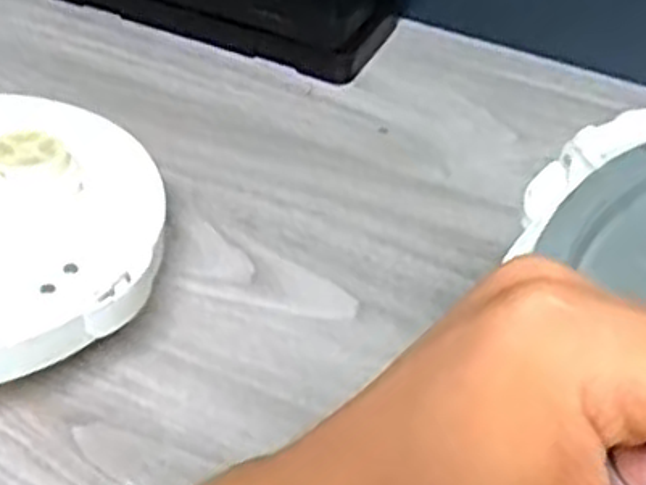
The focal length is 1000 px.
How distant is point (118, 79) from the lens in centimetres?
64.1

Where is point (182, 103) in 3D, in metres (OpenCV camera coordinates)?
(-0.088, -0.087, 0.628)

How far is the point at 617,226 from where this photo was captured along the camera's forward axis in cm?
28.6

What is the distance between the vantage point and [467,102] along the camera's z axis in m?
0.629

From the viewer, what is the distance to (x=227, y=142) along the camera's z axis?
23.79 inches

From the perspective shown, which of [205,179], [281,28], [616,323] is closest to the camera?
[616,323]

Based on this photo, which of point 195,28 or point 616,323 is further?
point 195,28

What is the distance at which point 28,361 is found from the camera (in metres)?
0.416

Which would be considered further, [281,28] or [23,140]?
[281,28]

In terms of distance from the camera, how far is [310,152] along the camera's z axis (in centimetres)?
59.8

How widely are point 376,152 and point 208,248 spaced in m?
0.126

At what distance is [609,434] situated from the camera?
178 mm

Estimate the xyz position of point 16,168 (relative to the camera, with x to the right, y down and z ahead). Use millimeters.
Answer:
(-154, -37, 495)

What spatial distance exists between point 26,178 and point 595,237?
0.315 metres

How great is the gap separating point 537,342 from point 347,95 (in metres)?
0.467

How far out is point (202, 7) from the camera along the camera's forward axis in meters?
0.656

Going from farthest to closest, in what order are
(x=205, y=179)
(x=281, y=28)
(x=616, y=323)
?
1. (x=281, y=28)
2. (x=205, y=179)
3. (x=616, y=323)

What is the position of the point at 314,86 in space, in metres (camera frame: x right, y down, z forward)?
(-0.005, -0.098, 0.632)

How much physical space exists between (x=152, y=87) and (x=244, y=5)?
0.080m

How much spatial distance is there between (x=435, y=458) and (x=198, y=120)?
0.465 metres

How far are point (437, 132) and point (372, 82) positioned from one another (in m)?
0.061

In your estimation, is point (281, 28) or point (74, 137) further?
point (281, 28)

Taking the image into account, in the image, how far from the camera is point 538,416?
176 millimetres
